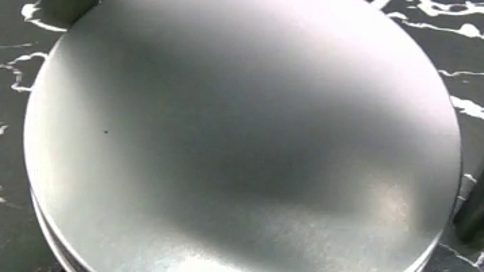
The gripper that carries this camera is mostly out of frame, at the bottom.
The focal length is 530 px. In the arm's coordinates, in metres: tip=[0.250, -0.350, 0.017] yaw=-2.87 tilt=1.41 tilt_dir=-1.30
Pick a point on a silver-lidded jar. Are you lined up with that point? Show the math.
Silver-lidded jar: at (230, 205)
Spot straight below the gripper: (238, 264)
Error right in the image ≈ -0.002 m
Error up in the image ≈ -0.016 m (measured parallel to the ground, though from here the point appears above the landing spot)
Image right, in the arm's axes = (cos(yaw), sin(yaw)) = (cos(-2.87), sin(-2.87)) = (-0.963, -0.268)
Image up, in the arm's axes = (-sin(yaw), cos(yaw)) = (0.268, -0.963)
Move = error right × image right + error up × image up = -0.002 × (-0.963, -0.268) + (-0.016) × (0.268, -0.963) = (-0.002, 0.016) m
New position = tip + move = (0.250, -0.350) + (-0.002, 0.016) = (0.248, -0.334) m
Length of the move = √((-0.002)² + 0.016²) = 0.016 m
Lined up (within 0.02 m)? 0.016 < 0.02, so yes
